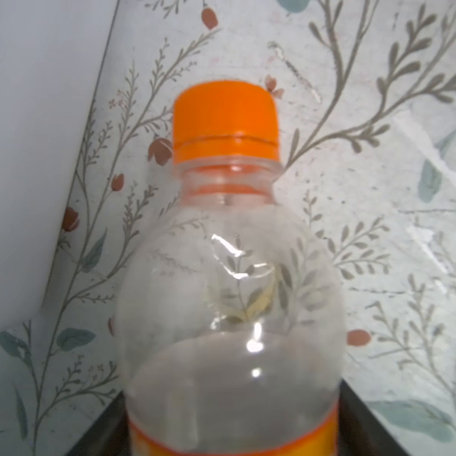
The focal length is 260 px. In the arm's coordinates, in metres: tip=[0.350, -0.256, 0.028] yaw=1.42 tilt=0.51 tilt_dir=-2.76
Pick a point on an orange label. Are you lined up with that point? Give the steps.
Orange label: at (312, 449)
Going straight down, the gripper lands at: (241, 362)
Gap right in the image: about 0.027 m
Gap up in the image: about 0.002 m
Image right, in the arm's axes = (cos(yaw), sin(yaw)) = (cos(1.42), sin(1.42)) = (0.150, 0.989)
Image up, in the arm's axes = (-sin(yaw), cos(yaw)) = (-0.989, 0.150)
Move = gap right * image right + gap up * image up = 0.027 * (0.150, 0.989) + 0.002 * (-0.989, 0.150) = (0.002, 0.027) m
New position = tip + move = (0.350, -0.256) + (0.002, 0.027) = (0.352, -0.229) m
Length of the move = sqrt(0.002^2 + 0.027^2) = 0.027 m
Lined up (within 0.02 m)? 0.027 >= 0.02, so no
